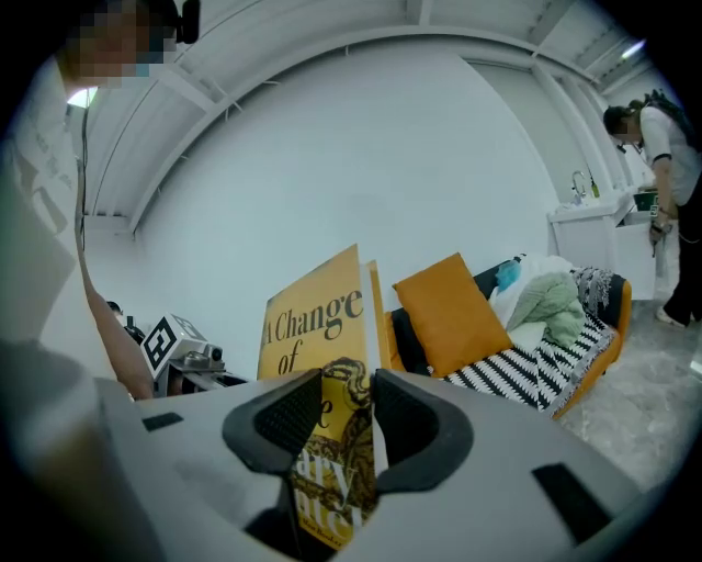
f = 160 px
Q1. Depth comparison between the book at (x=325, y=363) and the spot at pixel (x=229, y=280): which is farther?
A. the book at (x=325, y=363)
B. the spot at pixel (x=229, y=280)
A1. B

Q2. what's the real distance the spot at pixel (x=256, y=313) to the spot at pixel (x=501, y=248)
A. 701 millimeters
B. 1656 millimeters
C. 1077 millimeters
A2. B

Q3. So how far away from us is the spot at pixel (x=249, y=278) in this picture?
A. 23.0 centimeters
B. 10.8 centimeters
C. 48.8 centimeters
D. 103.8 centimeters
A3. D

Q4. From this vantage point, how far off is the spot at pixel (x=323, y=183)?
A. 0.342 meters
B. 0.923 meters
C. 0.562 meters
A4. B

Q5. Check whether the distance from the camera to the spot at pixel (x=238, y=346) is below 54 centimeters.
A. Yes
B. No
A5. B

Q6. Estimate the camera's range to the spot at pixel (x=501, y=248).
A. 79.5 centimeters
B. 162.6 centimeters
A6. A

